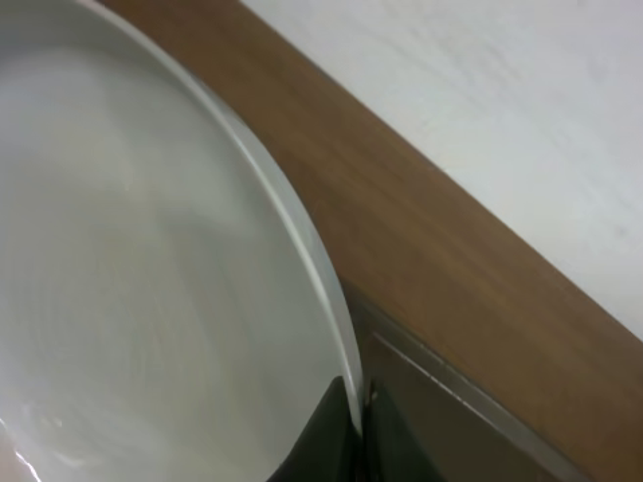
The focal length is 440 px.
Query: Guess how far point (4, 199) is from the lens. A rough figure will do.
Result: 13 cm.
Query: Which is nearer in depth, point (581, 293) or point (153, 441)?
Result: Point (153, 441).
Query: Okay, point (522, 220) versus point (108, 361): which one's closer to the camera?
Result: Point (108, 361).
